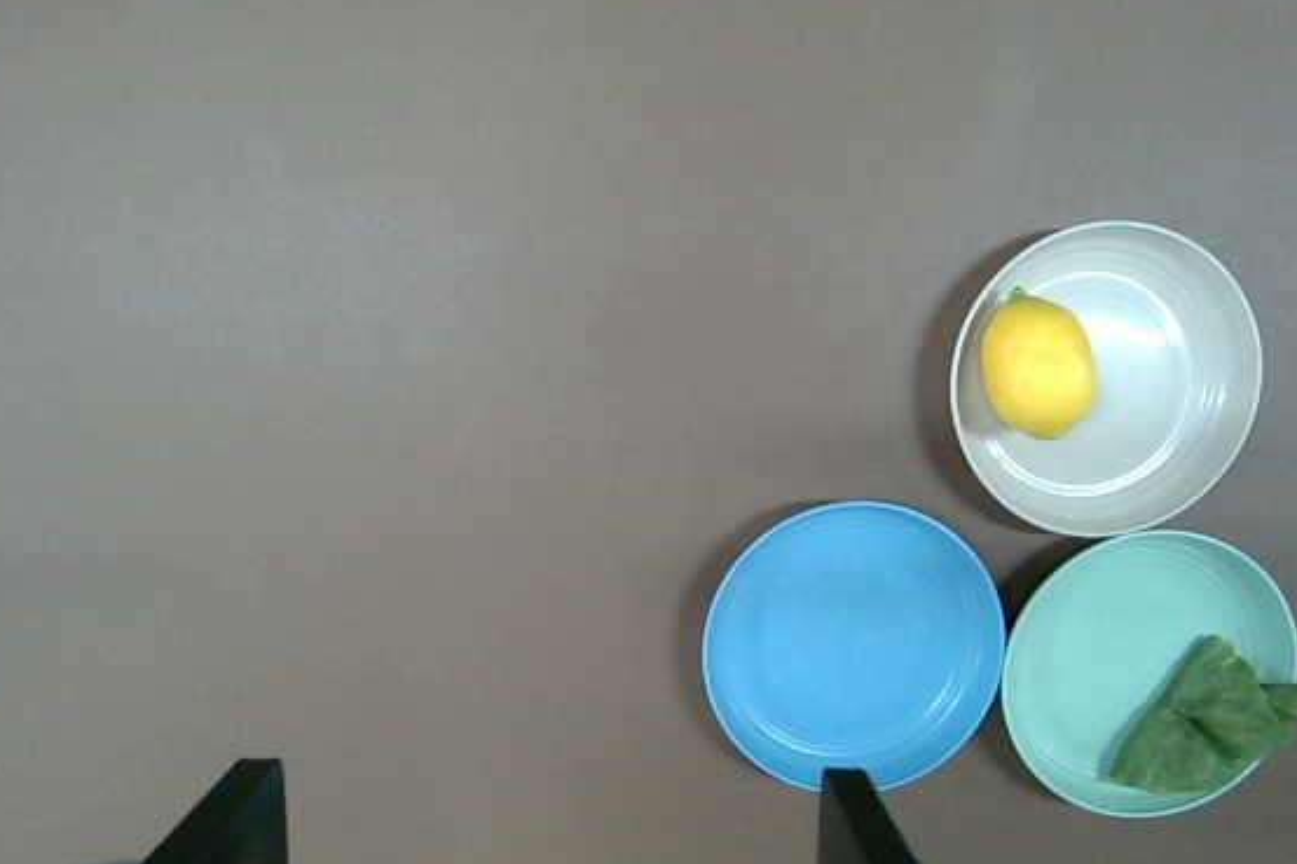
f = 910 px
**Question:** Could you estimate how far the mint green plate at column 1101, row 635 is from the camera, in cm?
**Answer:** Estimated at 61 cm.

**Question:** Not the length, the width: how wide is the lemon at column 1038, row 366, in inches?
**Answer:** My estimate is 3 in.

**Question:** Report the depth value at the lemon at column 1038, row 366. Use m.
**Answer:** I'd say 0.52 m.

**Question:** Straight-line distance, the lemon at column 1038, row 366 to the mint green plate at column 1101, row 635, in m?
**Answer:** That's roughly 0.21 m.

